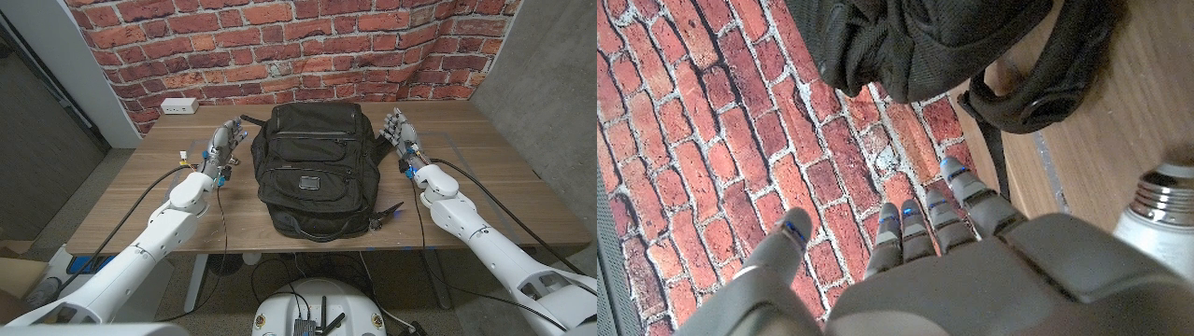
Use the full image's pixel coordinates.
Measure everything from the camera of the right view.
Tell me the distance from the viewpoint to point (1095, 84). Maybe 189 millimeters.
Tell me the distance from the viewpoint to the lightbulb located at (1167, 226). Maybe 137 millimeters.
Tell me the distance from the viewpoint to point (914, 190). Maybe 552 millimeters.
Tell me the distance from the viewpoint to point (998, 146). Maybe 380 millimeters.
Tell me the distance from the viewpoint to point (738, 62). Maybe 604 millimeters.
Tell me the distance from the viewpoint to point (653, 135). Maybe 604 millimeters.
